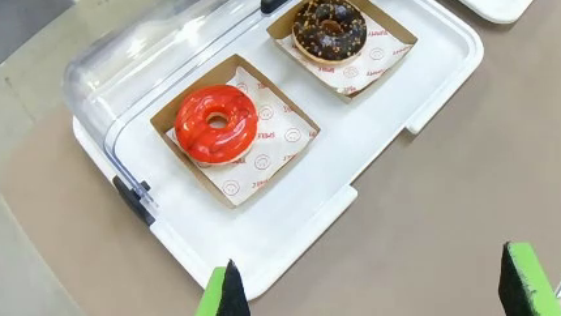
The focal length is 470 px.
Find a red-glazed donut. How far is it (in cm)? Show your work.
Pixel: (209, 142)
Opposite edges: (175, 124), (256, 124)
Size in the image = 256 - 175 = 81 px
True size ≈ 8.8 cm
Depth = focal length · true size / size in the image = 470 · 8.8 / 81 = 51.1 cm
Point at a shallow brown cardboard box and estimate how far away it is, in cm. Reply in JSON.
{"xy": [223, 71], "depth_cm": 53.9}
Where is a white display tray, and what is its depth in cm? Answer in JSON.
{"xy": [265, 234], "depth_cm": 48.0}
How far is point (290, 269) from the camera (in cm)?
47.3
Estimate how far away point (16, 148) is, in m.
0.499
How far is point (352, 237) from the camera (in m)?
0.495
